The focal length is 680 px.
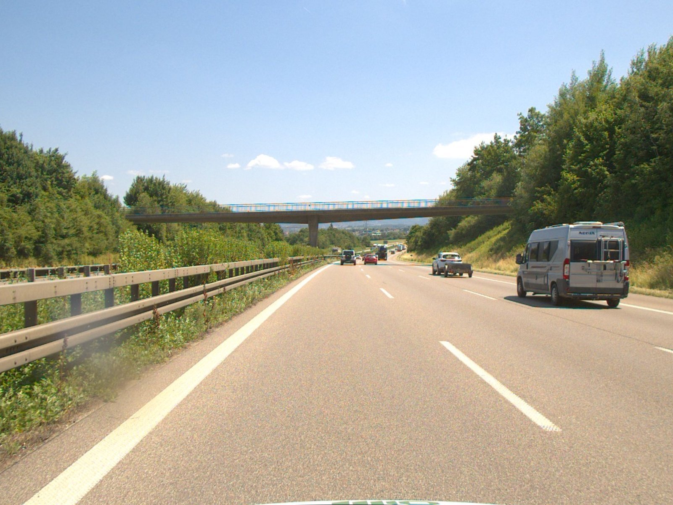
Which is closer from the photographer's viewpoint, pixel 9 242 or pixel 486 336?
pixel 486 336

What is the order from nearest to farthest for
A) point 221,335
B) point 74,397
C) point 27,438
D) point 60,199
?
point 27,438, point 74,397, point 221,335, point 60,199

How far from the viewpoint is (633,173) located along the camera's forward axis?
48.9 m

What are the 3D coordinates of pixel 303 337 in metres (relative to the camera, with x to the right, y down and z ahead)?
(-0.57, 1.42, 12.00)

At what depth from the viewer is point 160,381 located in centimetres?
785

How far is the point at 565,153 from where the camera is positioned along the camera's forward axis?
68675mm

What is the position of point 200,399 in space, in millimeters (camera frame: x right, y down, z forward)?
(-1385, 1421, 6938)

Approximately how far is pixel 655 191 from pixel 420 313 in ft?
115

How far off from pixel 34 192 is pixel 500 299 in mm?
47442

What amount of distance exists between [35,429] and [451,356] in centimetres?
602

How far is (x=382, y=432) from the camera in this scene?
19.0 feet

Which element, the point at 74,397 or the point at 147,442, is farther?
the point at 74,397

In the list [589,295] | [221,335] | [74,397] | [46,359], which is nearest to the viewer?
[74,397]

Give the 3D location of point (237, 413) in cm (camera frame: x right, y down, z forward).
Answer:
(-92, 142, 634)

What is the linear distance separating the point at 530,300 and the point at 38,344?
1792 cm

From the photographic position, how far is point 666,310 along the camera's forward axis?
18650 mm

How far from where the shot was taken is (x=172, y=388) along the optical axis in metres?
7.41

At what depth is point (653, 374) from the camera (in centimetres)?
867

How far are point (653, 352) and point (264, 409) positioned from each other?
23.4 feet

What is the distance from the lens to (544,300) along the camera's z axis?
875 inches

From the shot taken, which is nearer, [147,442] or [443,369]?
[147,442]

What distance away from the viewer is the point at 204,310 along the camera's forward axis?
13.7 meters

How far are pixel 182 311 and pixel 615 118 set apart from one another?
5149cm
